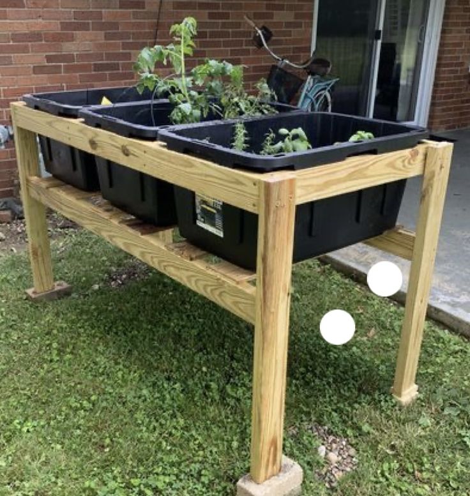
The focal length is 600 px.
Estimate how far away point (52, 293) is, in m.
3.293
